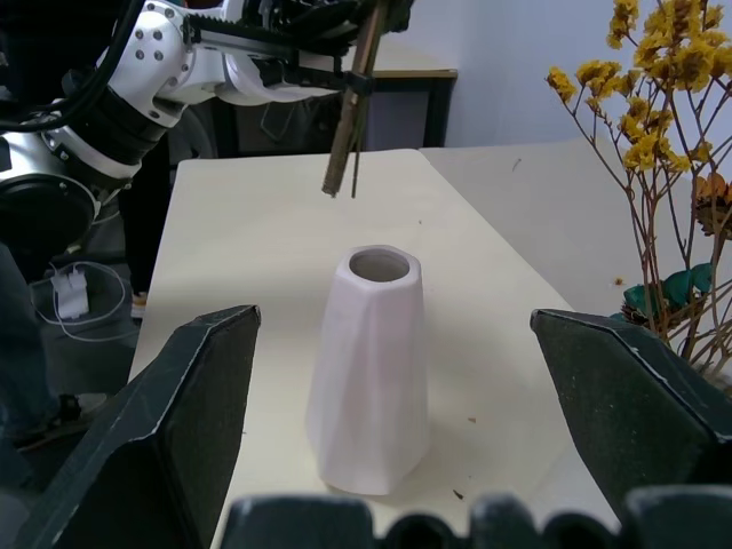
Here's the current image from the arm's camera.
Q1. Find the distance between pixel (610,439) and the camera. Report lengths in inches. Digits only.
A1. 3.0

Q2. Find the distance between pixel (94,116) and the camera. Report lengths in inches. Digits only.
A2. 11.0

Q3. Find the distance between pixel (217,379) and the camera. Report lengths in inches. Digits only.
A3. 3.0

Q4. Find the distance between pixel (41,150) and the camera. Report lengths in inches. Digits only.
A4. 11.0

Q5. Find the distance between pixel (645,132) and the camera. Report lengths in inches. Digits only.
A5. 7.5

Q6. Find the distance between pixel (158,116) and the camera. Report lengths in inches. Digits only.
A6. 11.7

